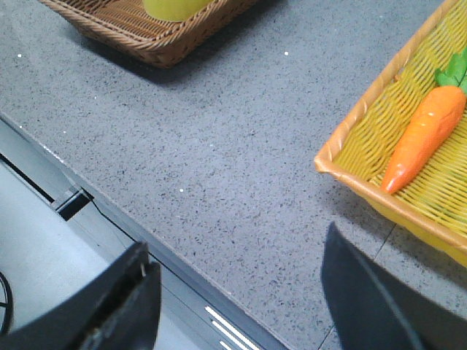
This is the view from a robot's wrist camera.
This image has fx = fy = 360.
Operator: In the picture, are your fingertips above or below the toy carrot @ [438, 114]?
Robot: below
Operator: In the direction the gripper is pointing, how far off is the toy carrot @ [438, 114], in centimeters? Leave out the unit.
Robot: 23.4
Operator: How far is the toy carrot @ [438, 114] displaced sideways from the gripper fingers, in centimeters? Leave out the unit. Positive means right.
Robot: 18.7
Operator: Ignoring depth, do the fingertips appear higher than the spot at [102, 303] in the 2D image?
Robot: yes
